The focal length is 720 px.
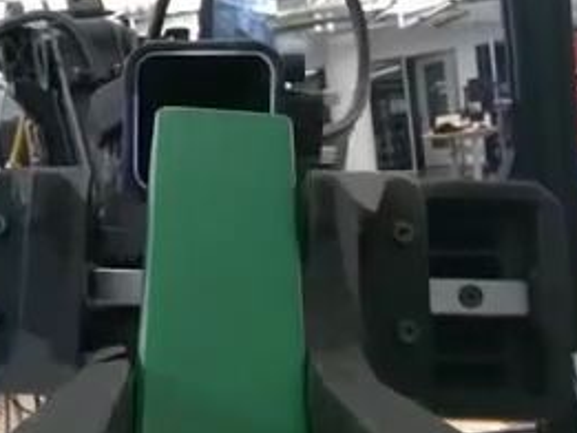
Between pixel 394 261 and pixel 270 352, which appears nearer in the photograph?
pixel 270 352

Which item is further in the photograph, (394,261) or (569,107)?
(569,107)

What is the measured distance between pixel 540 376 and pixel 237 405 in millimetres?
118

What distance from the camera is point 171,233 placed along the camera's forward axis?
0.361 ft

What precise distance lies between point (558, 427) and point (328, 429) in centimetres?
55.0

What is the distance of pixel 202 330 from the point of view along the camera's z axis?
4.05 inches

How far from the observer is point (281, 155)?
12.3 centimetres

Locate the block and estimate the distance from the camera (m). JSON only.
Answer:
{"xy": [217, 294], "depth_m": 0.106}

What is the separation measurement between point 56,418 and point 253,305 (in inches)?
1.52

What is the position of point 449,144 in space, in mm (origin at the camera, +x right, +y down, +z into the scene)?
(1073, -488, 5272)

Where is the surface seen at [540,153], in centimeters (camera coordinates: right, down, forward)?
(17.6, -4.4, 56.0)

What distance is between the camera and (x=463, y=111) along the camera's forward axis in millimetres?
5277

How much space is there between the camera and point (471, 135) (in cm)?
526.8

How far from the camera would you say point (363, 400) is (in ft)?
0.291

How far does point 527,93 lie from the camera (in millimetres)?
560

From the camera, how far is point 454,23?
5.242 m

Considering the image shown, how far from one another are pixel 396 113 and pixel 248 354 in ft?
17.240
